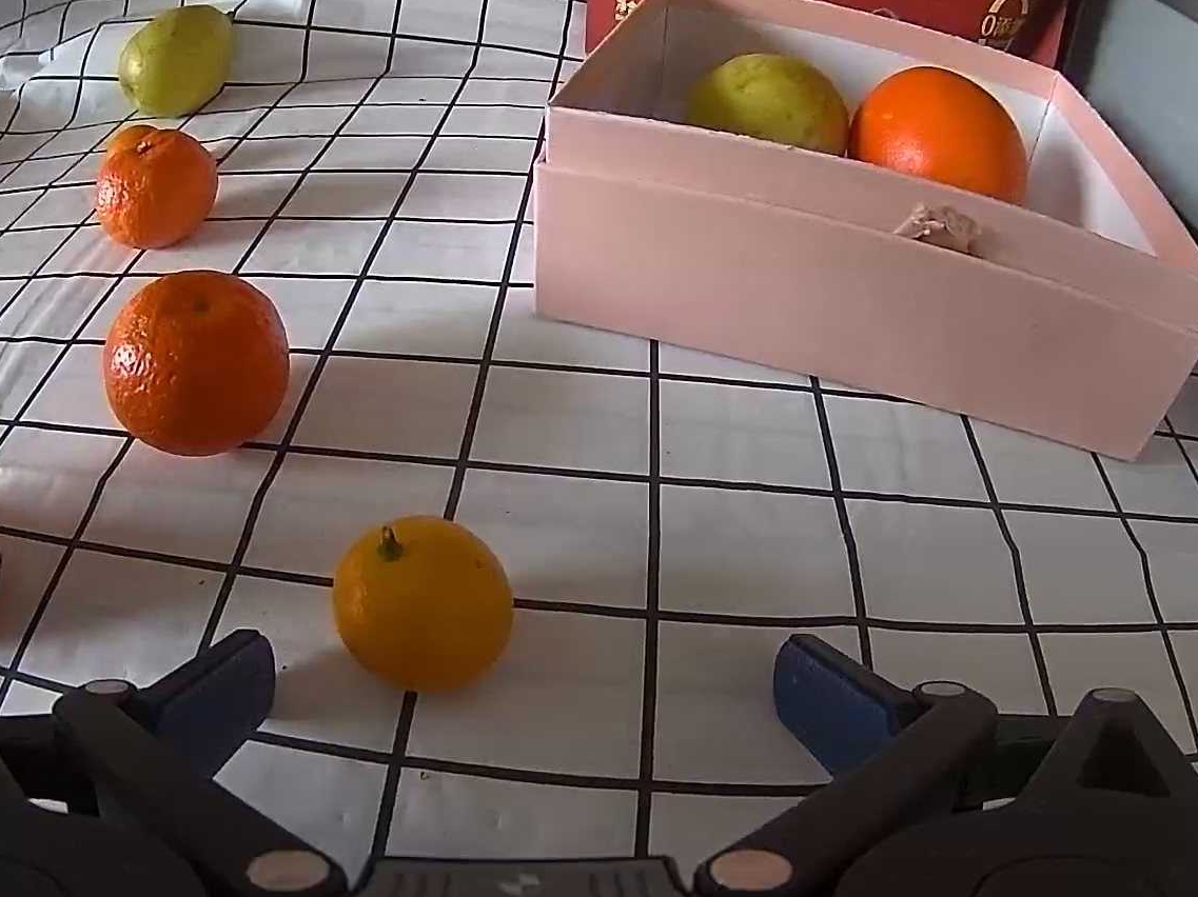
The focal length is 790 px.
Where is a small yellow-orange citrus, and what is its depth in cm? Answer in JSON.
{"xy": [423, 601], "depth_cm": 13.4}
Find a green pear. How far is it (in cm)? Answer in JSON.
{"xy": [770, 104], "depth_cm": 23.9}
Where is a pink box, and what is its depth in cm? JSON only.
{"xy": [828, 315], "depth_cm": 20.2}
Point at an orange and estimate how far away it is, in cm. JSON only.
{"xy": [939, 136], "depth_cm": 22.6}
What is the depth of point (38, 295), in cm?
25.6
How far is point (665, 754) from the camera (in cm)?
14.4
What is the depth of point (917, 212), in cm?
17.2
